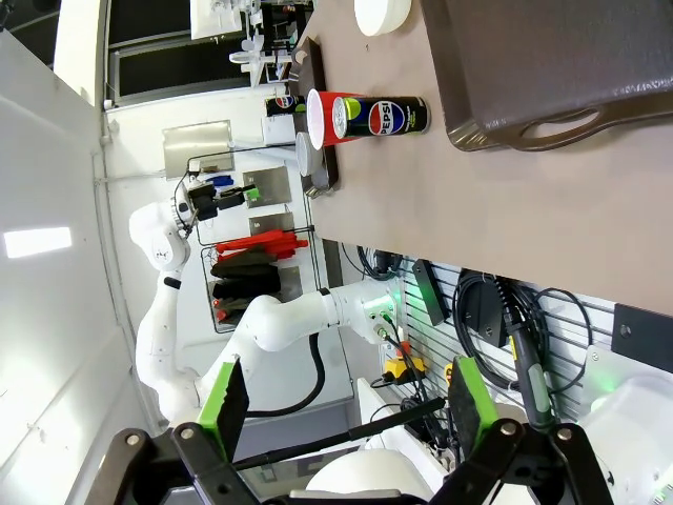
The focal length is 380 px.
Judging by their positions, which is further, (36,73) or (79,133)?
(79,133)

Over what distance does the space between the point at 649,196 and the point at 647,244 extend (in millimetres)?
34

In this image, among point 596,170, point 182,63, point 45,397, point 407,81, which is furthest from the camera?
point 182,63

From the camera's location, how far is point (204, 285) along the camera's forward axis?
429.1 centimetres

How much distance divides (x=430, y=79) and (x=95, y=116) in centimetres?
436.2

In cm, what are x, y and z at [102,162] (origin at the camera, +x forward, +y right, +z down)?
(366.9, -267.4, -111.3)

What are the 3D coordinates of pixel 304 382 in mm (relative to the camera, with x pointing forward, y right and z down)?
(4660, -420, 1547)

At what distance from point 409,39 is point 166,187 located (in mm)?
4154

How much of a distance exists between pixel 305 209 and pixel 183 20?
2.915 m

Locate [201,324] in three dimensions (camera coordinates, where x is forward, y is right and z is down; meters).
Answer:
(4.322, -1.628, 0.767)

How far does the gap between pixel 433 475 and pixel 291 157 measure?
13.295ft

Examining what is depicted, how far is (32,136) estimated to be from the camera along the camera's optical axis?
2.063 metres

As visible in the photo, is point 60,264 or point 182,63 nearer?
point 60,264

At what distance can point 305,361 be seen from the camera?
15.186 feet

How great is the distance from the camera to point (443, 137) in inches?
17.23

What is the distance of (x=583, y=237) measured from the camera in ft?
0.875

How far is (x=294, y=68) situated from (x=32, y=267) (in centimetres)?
231.2

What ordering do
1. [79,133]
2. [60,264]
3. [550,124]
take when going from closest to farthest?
[550,124], [60,264], [79,133]

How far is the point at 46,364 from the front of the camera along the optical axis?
200.9cm

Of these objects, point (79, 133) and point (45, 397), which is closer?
point (45, 397)

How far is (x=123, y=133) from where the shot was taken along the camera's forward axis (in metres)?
3.792

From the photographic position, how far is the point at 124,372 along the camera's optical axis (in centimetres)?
354.9

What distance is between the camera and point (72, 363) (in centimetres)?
240.6
